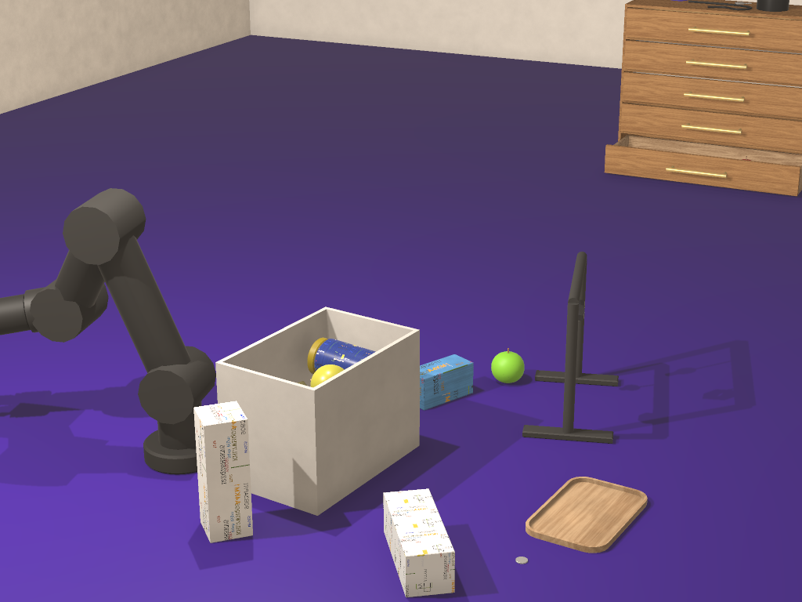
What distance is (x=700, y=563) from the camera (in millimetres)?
2173

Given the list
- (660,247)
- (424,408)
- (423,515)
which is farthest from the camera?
(660,247)

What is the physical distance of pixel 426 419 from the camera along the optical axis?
2.65 metres

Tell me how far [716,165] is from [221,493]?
223.2 cm

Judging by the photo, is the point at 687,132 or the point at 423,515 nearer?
the point at 423,515

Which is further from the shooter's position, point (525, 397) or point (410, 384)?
point (525, 397)

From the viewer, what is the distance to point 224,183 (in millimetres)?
4101

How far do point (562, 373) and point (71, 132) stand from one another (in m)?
2.40

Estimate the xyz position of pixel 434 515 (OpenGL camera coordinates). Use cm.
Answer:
(5.0, -32.3, -217.4)

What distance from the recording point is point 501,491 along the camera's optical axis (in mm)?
2387

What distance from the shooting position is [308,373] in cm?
255.6

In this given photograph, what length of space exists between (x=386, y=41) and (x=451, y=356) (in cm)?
341.8

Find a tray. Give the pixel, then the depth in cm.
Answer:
(587, 514), 230.9 cm

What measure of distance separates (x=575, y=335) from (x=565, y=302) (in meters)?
0.71

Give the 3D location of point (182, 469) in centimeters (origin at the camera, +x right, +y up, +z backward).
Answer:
(-37.0, -28.4, -244.1)

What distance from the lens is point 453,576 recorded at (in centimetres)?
209.0

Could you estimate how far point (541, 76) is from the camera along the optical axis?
17.810 feet

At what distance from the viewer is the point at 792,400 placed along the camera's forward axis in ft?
8.91
